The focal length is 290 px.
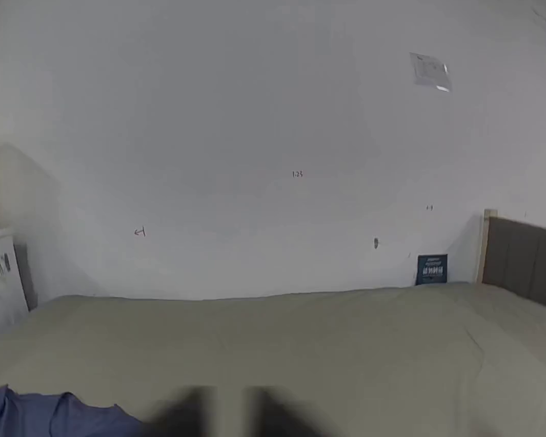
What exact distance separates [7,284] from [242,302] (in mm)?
1042

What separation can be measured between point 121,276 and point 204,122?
720 mm

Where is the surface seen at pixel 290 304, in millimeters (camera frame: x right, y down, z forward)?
(79, 356, 1171)

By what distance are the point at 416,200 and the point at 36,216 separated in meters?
1.694

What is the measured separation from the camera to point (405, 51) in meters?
1.112

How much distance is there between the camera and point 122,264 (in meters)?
1.093

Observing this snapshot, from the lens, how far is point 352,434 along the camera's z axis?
0.471 meters

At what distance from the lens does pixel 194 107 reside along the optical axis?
1.059 metres

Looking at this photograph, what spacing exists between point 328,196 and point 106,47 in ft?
3.699

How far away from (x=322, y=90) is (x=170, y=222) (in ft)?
2.625

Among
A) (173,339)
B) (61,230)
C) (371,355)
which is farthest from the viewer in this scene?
(61,230)

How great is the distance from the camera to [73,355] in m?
0.768

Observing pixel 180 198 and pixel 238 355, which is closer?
pixel 238 355

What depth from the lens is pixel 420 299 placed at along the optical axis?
1132 millimetres

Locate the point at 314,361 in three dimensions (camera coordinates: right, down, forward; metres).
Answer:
(0.129, 0.404, 0.762)

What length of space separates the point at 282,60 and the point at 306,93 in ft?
0.539

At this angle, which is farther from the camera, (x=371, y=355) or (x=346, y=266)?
(x=346, y=266)

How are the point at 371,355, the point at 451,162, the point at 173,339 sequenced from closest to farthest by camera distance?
the point at 371,355
the point at 173,339
the point at 451,162

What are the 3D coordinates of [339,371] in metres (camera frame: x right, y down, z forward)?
(0.191, 0.406, 0.703)

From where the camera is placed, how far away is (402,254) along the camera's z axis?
1.205 meters

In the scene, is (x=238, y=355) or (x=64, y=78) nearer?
(x=238, y=355)

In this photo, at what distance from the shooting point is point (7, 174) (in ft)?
3.229

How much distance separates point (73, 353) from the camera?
781 mm
